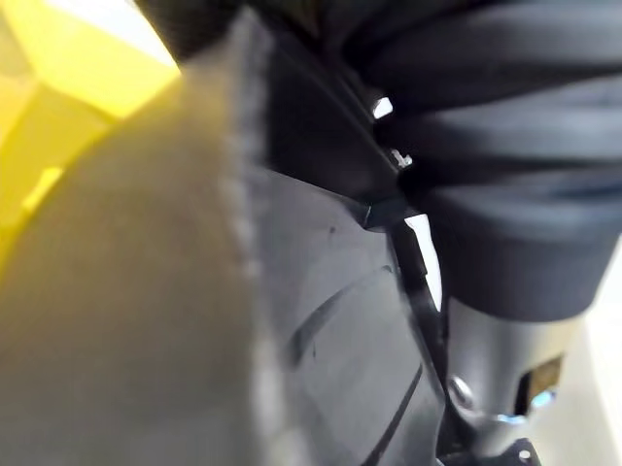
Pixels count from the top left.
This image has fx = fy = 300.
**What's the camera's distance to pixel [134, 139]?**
86 mm.

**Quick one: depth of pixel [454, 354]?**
90 mm.

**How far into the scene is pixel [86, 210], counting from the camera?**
84 mm.

